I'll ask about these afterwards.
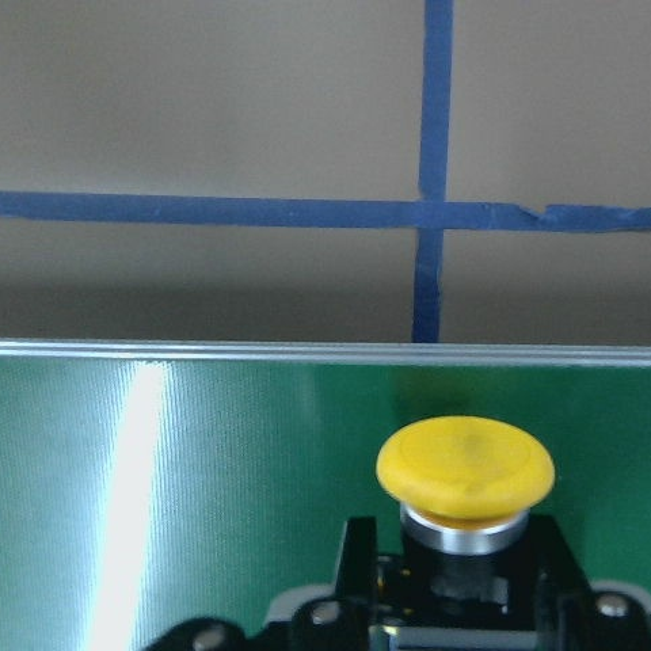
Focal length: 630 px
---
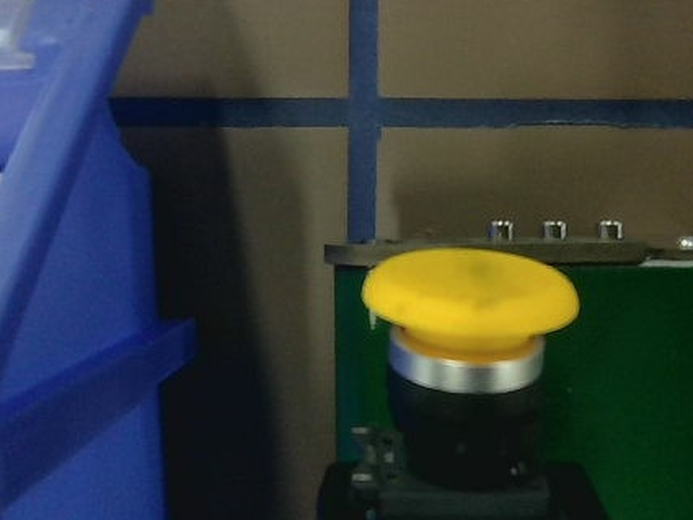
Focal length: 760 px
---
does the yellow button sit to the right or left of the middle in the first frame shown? right
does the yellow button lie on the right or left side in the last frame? right
